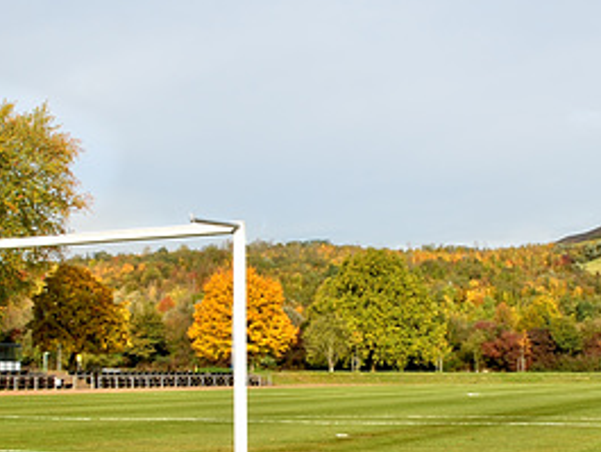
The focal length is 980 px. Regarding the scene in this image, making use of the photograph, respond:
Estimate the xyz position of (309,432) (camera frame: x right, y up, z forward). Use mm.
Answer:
(168, -3838, 17873)

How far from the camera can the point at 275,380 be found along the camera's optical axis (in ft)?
229

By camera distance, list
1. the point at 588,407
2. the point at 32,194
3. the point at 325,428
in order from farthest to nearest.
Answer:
the point at 32,194 → the point at 588,407 → the point at 325,428

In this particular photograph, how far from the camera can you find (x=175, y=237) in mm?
9097

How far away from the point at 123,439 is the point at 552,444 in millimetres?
7123

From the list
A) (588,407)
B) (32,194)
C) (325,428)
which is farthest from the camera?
(32,194)

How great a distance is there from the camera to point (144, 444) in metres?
15.5

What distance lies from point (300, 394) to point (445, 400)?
11.0 m

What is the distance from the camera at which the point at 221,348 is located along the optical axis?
74.0 metres

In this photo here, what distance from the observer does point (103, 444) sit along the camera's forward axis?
15451 mm

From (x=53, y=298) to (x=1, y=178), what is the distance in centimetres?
2506

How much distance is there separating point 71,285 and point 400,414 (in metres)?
50.9

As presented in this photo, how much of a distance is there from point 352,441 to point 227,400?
18.9 metres

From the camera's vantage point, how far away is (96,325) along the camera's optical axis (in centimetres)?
7166

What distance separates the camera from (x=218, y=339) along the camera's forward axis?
2927 inches

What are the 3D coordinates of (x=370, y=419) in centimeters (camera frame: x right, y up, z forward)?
(162, -445, 2219)

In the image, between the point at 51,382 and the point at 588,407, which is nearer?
the point at 588,407

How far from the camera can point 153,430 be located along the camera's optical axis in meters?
18.7

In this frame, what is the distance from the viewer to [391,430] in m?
18.4

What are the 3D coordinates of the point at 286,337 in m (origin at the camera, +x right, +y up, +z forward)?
(-1.06, -8.69, 75.51)

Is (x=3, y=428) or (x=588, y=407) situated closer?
(x=3, y=428)

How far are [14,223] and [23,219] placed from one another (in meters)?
0.72
